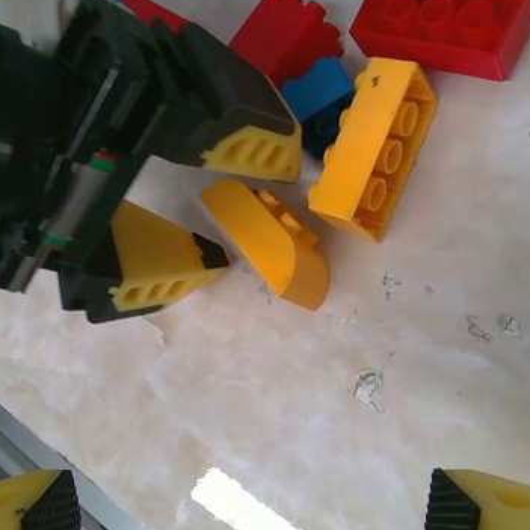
> Sorting the red plastic brick at pixel x=464, y=23 and the red lego at pixel x=145, y=3 by pixel x in descending order, which comes first, the red lego at pixel x=145, y=3 or the red plastic brick at pixel x=464, y=23?
1: the red plastic brick
2: the red lego
1: the red plastic brick
> If you traced a finger across the picture starting from its right side, would it hit the red plastic brick at pixel x=464, y=23 after the red lego at pixel x=145, y=3?
1: yes
2: no
2: no
